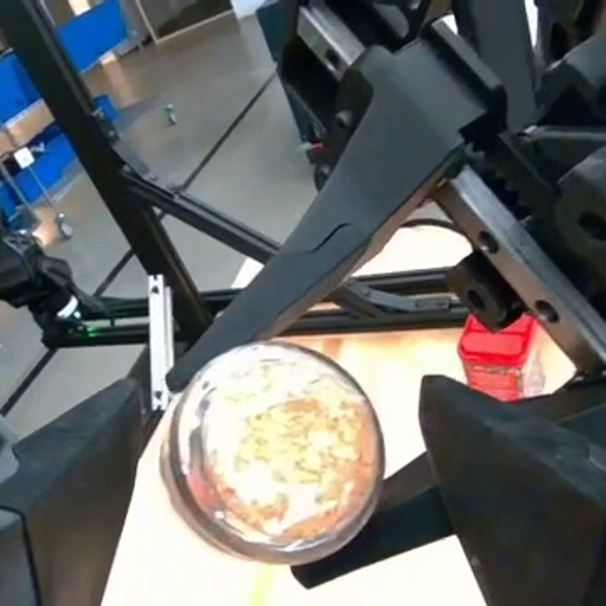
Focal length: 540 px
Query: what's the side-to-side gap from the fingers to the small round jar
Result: 4 millimetres left
